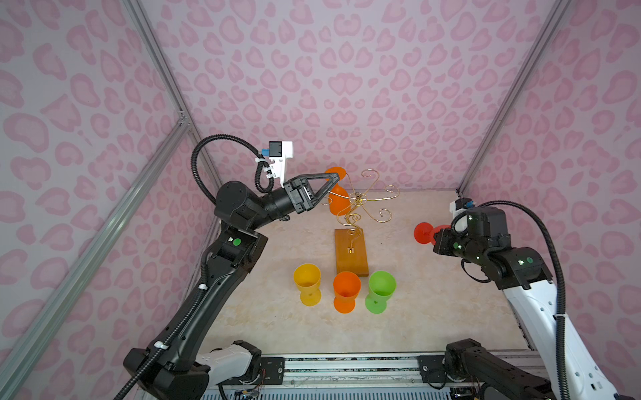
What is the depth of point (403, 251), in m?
1.022
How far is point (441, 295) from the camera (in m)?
0.904
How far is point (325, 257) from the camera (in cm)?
100.2
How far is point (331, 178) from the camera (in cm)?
47.3
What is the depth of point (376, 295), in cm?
73.7
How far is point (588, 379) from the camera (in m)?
0.369
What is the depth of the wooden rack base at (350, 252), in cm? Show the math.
Real span ≈ 12.2 cm
Edges: (335, 253), (365, 252)
Apparent span = √((365 − 335)² + (253 − 252)²) = 30 px
Focal length ≈ 250 px
Distance = focal length × real span / apparent span = 250 × 12.2 / 30 = 101.7 cm
